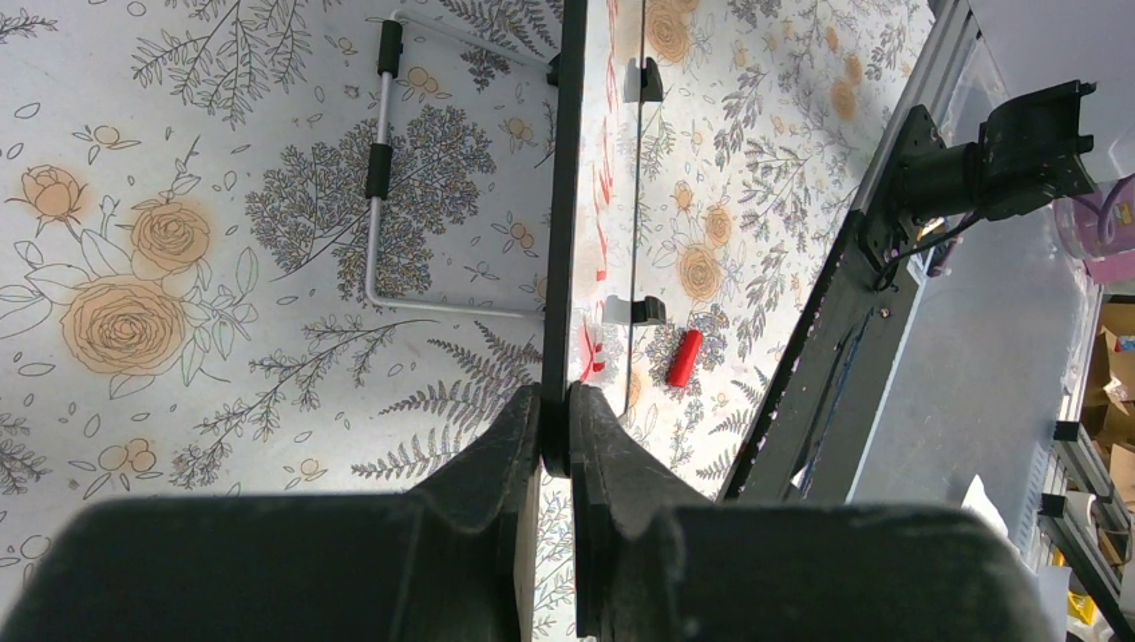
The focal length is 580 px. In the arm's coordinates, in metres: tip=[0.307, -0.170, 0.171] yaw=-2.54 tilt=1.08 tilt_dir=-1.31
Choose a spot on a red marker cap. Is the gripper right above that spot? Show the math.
Red marker cap: at (691, 341)
Going straight down, the gripper lands at: (390, 395)
Offset right in the picture ~ 0.200 m
Offset up in the picture ~ 0.037 m
Picture right, in the arm's axes = (cos(yaw), sin(yaw)) = (cos(-2.54), sin(-2.54)) = (-0.824, -0.566)
Picture up, in the arm's axes = (-sin(yaw), cos(yaw)) = (0.566, -0.824)
Move = offset right * picture right + offset up * picture up = 0.200 * (-0.824, -0.566) + 0.037 * (0.566, -0.824) = (-0.144, -0.144) m
New position = tip + move = (0.307, -0.170) + (-0.144, -0.144) = (0.163, -0.314) m
Length of the move = sqrt((-0.144)**2 + (-0.144)**2) = 0.204 m
Lined up (within 0.02 m)? 0.204 >= 0.02, so no
